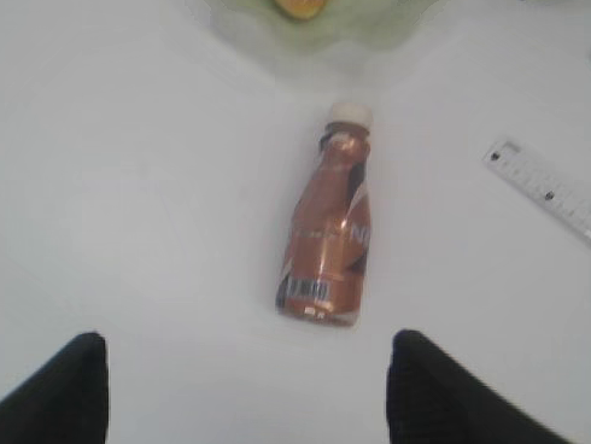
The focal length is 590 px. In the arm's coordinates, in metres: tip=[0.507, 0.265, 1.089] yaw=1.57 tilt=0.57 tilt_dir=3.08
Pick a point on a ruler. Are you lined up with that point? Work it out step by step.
Ruler: pixel (521, 168)
Where the gripper would land: (224, 349)
Error right in the image ~ 0.230 m
Error up in the image ~ 0.140 m
Image right, in the arm's axes = (cos(yaw), sin(yaw)) = (cos(1.57), sin(1.57)) = (0.001, 1.000)
Image up, in the arm's axes = (-sin(yaw), cos(yaw)) = (-1.000, 0.001)
Move = error right * image right + error up * image up = 0.230 * (0.001, 1.000) + 0.140 * (-1.000, 0.001) = (-0.140, 0.230) m
Target = tip + move = (0.507, 0.265) + (-0.140, 0.230) = (0.367, 0.495) m
Distance to move = sqrt((-0.140)**2 + 0.230**2) = 0.269 m
Lined up (within 0.02 m)? 0.269 >= 0.02, so no
